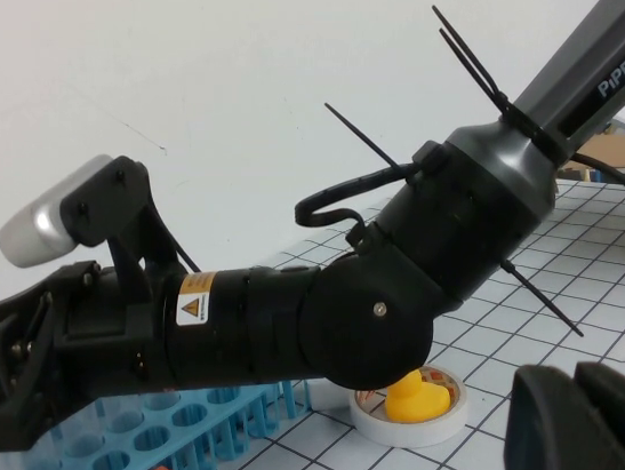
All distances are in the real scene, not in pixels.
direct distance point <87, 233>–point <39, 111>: 0.399 m
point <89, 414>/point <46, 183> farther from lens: point <46, 183>
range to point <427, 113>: 1.159 m
